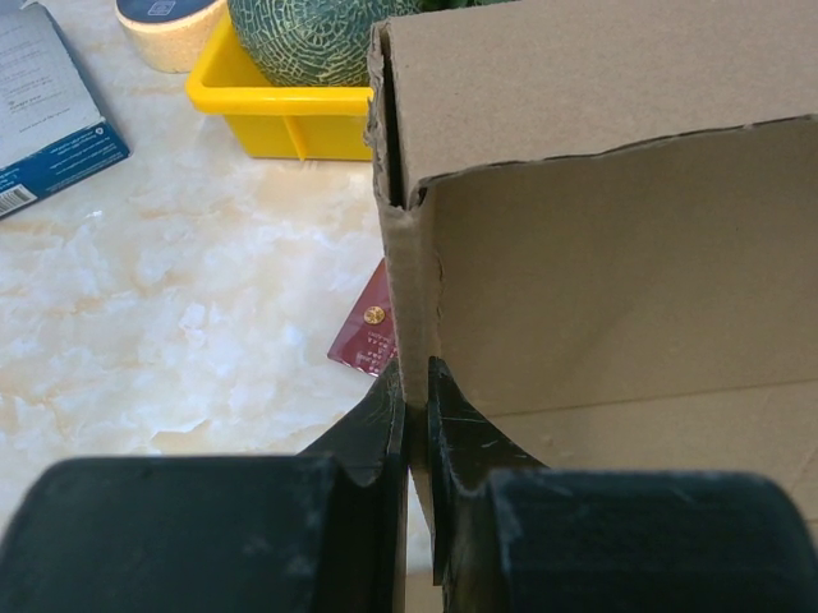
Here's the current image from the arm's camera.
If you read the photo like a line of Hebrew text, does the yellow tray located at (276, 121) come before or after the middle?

After.

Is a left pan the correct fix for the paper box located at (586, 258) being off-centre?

No.

